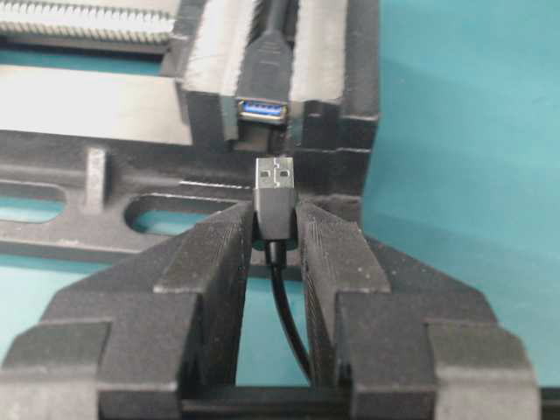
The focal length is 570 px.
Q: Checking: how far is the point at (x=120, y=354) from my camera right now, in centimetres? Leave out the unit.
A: 7.4
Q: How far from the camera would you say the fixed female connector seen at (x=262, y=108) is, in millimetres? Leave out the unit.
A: 192
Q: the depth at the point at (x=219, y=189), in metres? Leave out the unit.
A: 0.225
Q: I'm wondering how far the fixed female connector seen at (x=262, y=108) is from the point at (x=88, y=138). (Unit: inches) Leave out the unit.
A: 2.7
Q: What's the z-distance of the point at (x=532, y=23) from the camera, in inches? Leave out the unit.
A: 12.7
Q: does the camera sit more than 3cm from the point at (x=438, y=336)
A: yes
